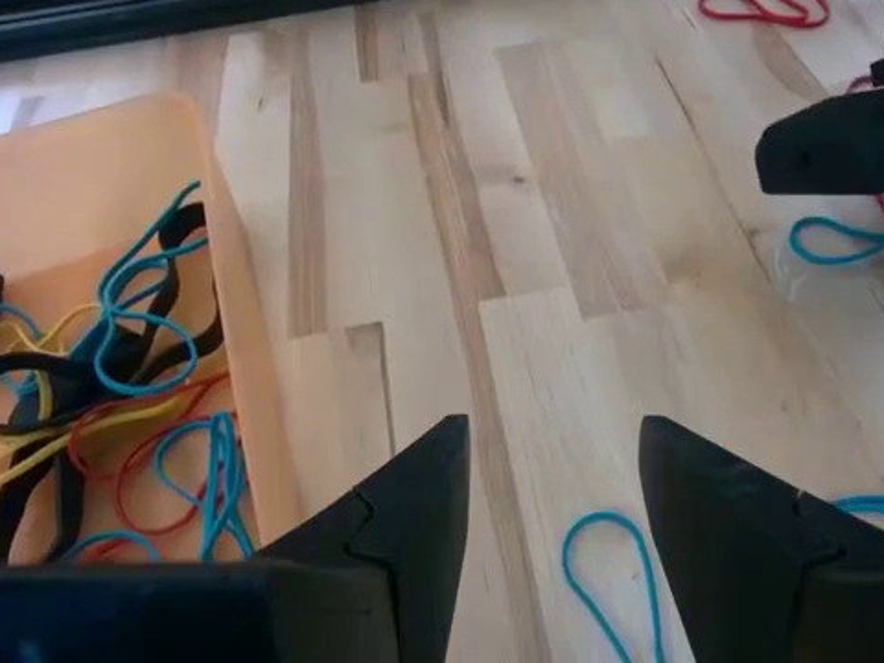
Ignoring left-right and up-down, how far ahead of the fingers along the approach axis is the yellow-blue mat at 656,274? This image doesn't seem to have a yellow-blue mat in it.
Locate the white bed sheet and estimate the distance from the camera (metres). I'd need a view that shows the white bed sheet, and this one doesn't.
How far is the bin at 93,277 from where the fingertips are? Straight-line range from the fingertips to the bin at 93,277: 0.286 meters.
